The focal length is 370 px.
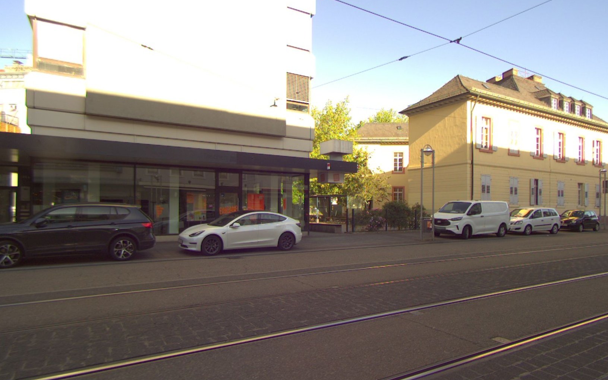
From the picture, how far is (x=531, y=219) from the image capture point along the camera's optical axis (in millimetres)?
22467

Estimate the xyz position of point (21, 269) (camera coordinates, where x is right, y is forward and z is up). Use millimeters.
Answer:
(-6855, 8676, -1848)

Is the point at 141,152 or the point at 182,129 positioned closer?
the point at 141,152

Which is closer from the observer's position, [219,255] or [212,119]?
[219,255]

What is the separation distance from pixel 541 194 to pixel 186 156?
29624 millimetres

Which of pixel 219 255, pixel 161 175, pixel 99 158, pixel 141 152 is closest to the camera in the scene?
pixel 219 255

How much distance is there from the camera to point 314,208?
41739mm

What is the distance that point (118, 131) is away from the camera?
1467cm

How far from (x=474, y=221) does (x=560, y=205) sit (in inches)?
472

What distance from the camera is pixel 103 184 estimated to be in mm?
17280

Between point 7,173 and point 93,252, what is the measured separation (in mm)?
11288

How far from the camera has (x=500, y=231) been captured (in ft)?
67.5

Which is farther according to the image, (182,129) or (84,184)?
(182,129)

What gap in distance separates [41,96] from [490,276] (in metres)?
15.4

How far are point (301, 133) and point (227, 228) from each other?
26.9 feet

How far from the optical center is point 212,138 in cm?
1668

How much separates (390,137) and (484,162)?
17007 mm

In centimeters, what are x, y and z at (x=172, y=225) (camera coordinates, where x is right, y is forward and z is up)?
(-575, 1585, -151)

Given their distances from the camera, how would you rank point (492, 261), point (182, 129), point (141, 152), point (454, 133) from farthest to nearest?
point (454, 133), point (182, 129), point (141, 152), point (492, 261)

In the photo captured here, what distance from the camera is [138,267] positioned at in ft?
29.1

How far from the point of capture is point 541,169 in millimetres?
31138

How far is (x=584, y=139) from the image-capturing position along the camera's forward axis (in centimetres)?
3516

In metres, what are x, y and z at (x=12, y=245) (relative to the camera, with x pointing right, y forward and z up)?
(-7.61, 9.34, -1.39)
